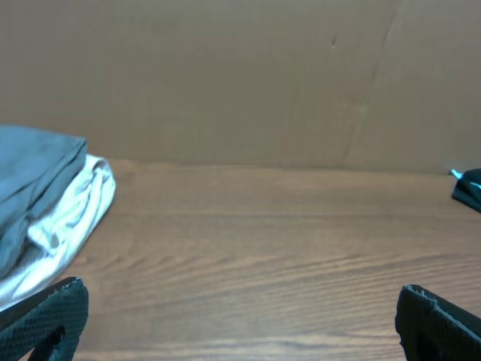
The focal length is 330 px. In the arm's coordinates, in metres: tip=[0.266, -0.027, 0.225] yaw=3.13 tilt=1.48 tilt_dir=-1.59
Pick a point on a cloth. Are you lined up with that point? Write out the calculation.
Cloth: pixel (59, 232)
Going straight down, the gripper lands: below the picture
Offset right in the picture ≈ -0.192 m
Offset up in the picture ≈ 0.234 m
Picture right, in the arm's axes = (cos(yaw), sin(yaw)) = (cos(3.13), sin(3.13)) = (-1.000, 0.012)
Picture up, in the arm's axes = (-sin(yaw), cos(yaw)) = (-0.012, -1.000)
Move = offset right × picture right + offset up × picture up = -0.192 × (-1.000, 0.012) + 0.234 × (-0.012, -1.000) = (0.189, -0.236) m
New position = tip + move = (0.266, -0.027) + (0.189, -0.236) = (0.455, -0.263) m
Length of the move = √(0.189² + (-0.236)²) = 0.302 m
Lined up (within 0.02 m)? 0.302 ≥ 0.02, so no
